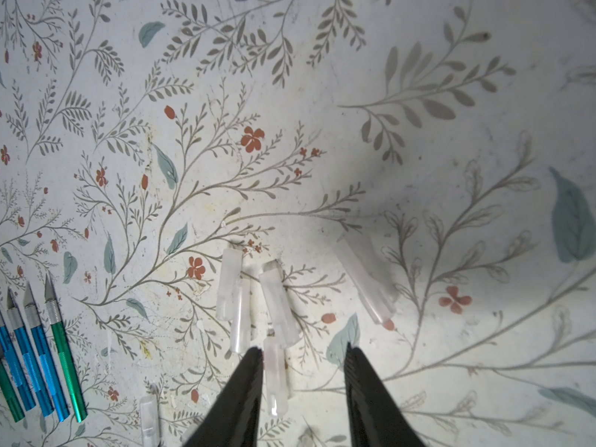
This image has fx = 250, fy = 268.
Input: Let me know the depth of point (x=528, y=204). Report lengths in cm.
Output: 9.7 centimetres
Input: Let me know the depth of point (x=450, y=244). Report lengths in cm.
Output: 11.0 centimetres
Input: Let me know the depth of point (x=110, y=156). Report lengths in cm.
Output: 19.1 centimetres
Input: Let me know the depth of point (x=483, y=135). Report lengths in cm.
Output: 10.0 centimetres
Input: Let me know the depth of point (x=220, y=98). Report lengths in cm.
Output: 14.7 centimetres
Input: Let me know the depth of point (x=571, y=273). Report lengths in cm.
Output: 9.5 centimetres
